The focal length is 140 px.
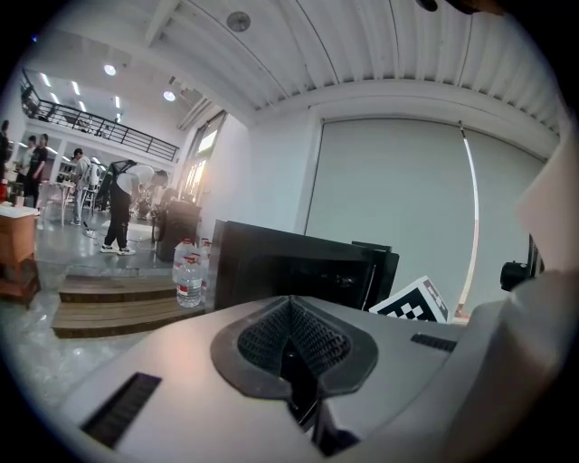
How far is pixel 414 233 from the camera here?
1.080 metres

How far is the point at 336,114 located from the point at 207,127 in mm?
5830

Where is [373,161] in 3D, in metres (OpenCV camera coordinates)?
(0.958, -0.800, 1.329)

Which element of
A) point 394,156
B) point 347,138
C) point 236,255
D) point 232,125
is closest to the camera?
point 236,255

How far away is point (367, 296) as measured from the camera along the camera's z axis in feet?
1.136

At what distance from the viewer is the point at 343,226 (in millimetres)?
1473

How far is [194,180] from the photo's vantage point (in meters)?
4.021

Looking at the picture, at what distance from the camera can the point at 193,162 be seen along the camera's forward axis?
4366mm

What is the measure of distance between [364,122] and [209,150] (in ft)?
14.426

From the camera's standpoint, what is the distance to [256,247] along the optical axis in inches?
7.01

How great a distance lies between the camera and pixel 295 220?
59.30 inches

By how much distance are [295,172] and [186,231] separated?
6.260 ft

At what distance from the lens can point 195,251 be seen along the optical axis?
1.526 meters

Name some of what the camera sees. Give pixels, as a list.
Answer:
- fridge [289,267]

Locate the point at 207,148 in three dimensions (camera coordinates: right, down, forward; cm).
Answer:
(-273.0, -275.0, 376.3)

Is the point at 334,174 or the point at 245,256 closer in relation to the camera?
the point at 245,256

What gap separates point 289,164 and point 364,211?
3.436ft

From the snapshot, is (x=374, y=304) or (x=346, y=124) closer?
(x=374, y=304)
